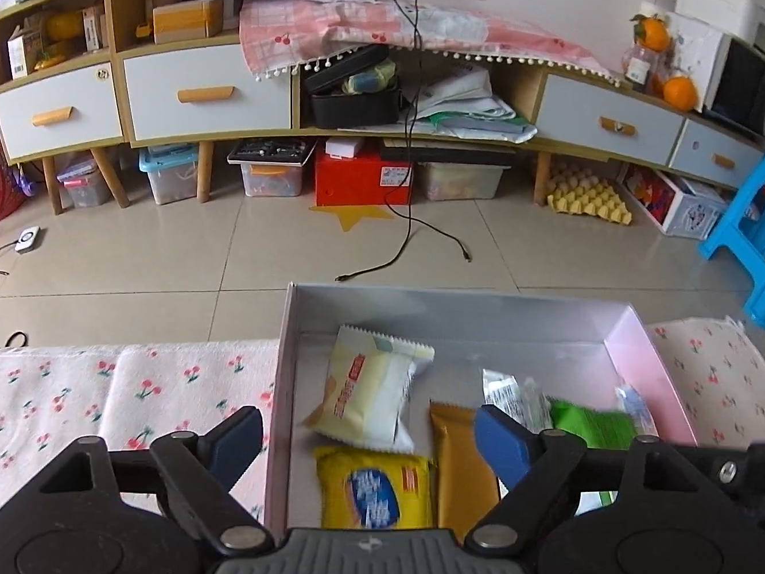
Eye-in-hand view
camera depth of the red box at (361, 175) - 93.7 cm
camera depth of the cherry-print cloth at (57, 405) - 22.6 cm
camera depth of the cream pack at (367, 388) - 23.9 cm
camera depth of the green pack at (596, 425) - 20.5 cm
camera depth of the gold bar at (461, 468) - 20.9 cm
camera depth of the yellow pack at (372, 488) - 19.2 cm
